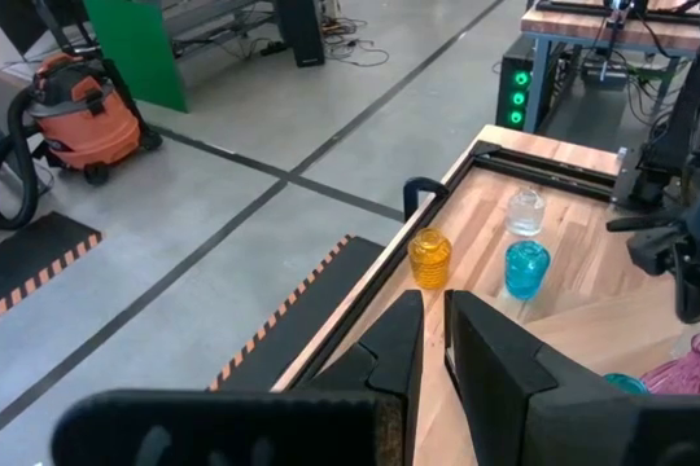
[request] If depth keying removed only the more distant of the orange shop vacuum and the yellow vase, would the yellow vase stay in the picture?
1: no
2: yes
[reply] 2
[request] Mirror the photo across its vertical centre line. From the orange shop vacuum, which way is the yellow vase now, left or right?
1: right
2: left
[reply] 2
[request] To crop the yellow vase out of this picture while leaving the orange shop vacuum in, which edge, right or left, should the crop come from?
1: left
2: right
[reply] 2
[request] In a re-render with exponential distance fog, which would show weaker contrast, the yellow vase or the orange shop vacuum?
1: the orange shop vacuum
2: the yellow vase
[reply] 1
